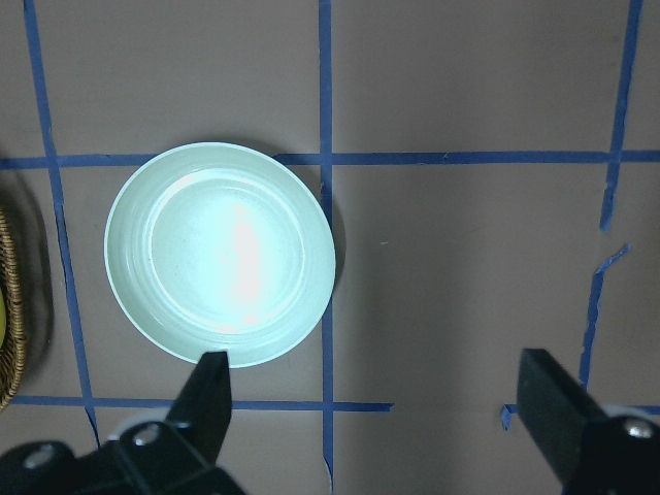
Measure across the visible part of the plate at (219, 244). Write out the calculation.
True span ≈ 19.7 cm
Edge pixels: (104, 239), (334, 267)
Span in pixels = √((334 − 104)² + (267 − 239)²) = 232 px
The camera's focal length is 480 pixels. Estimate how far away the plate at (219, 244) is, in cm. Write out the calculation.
Distance = focal length × true span / span in pixels = 480 × 19.7 / 232 = 40.8 cm
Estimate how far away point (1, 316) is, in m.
0.425
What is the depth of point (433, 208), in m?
0.413
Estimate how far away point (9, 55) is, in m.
0.396
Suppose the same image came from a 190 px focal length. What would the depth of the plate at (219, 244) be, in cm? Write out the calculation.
Distance = focal length × true span / span in pixels = 190 × 19.7 / 232 = 16.1 cm
